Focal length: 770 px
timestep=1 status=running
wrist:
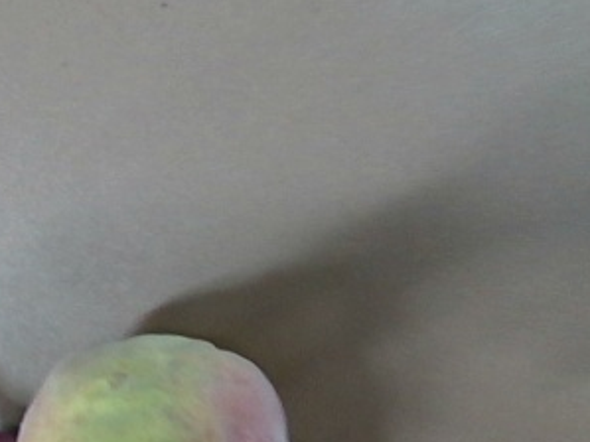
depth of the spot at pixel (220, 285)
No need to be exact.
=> 22 cm
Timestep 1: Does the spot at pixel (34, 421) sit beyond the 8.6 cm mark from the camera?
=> yes
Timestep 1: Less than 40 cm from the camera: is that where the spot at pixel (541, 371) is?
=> yes
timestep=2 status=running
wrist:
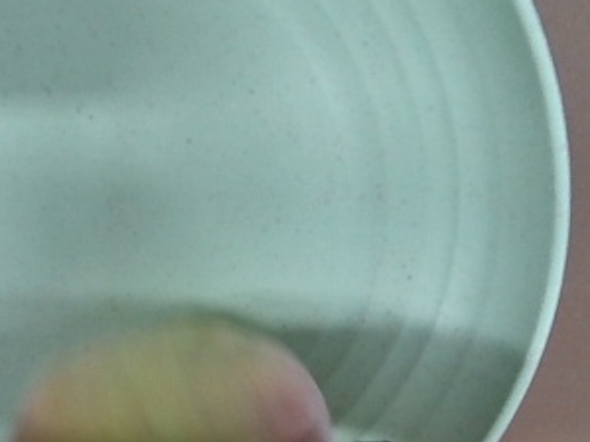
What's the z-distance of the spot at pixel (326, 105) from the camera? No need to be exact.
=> 16 cm
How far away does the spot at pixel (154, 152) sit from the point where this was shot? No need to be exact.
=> 16 cm
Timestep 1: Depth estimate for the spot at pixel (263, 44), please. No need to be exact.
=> 21 cm
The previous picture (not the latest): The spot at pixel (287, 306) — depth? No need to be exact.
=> 22 cm
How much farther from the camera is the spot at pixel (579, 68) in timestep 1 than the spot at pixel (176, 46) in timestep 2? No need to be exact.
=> 4 cm
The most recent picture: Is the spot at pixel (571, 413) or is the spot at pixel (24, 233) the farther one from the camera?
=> the spot at pixel (571, 413)
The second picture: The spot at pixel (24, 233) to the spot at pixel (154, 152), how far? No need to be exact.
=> 4 cm
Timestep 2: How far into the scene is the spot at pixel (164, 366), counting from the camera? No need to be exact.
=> 16 cm
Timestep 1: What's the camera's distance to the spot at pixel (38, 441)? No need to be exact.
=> 17 cm
